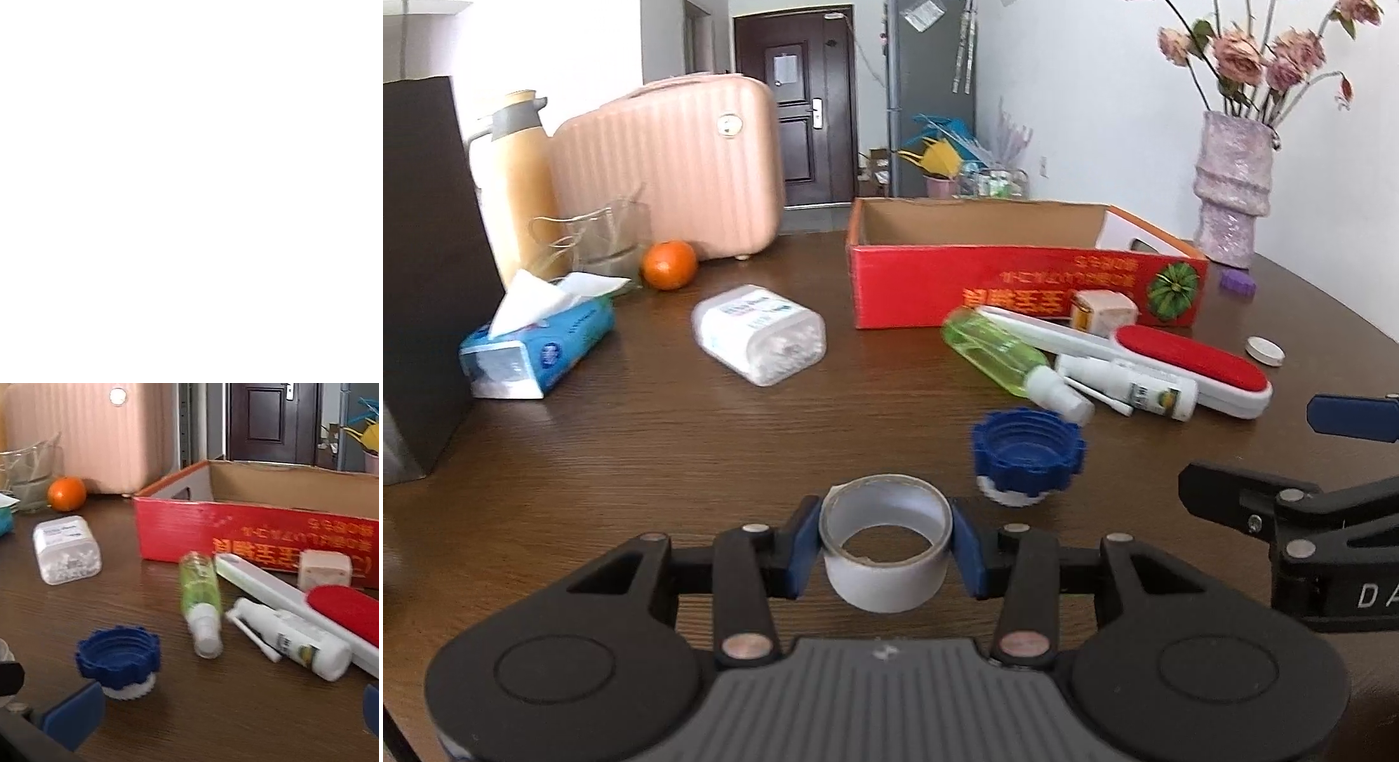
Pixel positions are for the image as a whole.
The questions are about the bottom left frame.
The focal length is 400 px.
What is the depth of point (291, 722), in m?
0.229
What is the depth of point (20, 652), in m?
0.283
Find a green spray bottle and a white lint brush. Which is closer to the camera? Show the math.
Green spray bottle: at (201, 593), depth ≈ 30.9 cm
White lint brush: at (367, 631), depth ≈ 26.1 cm
Depths: 26.1 < 30.9
Closer: white lint brush
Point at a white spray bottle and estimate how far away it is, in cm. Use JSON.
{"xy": [298, 640], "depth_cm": 26.3}
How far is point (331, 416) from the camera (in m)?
4.375
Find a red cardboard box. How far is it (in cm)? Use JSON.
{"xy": [287, 535], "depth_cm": 37.1}
